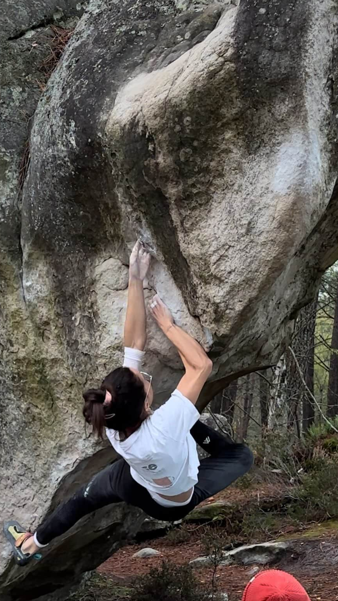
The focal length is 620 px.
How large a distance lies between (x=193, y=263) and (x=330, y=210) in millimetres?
973

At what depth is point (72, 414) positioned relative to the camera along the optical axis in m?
4.03

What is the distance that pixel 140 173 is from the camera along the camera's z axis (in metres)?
3.40

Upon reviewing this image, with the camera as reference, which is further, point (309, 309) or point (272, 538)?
point (309, 309)

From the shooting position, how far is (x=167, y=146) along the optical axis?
3.25m

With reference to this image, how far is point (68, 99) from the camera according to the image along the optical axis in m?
3.83

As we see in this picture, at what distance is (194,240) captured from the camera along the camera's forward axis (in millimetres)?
3348

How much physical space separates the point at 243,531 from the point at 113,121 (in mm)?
5901

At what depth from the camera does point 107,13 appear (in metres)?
3.90

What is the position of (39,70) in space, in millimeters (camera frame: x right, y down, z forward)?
(-948, -1683, 4587)

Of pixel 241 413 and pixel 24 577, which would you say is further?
pixel 241 413

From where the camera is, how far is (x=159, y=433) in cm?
318

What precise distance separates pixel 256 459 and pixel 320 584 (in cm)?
412

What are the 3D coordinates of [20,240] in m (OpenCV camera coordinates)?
(-1.01, -0.41, 4.22)

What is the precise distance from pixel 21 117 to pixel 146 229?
60.3 inches

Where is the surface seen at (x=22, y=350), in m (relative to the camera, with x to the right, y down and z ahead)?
(-0.97, 0.34, 4.15)

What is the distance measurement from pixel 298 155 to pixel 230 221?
1.55 feet

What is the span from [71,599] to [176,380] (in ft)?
10.7

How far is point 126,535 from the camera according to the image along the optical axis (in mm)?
5400

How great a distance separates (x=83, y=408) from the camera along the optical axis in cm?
343

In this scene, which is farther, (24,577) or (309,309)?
(309,309)

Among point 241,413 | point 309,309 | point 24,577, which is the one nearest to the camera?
point 24,577

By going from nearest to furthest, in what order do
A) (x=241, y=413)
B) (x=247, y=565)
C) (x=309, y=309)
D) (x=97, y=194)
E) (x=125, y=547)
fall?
(x=97, y=194), (x=247, y=565), (x=125, y=547), (x=309, y=309), (x=241, y=413)
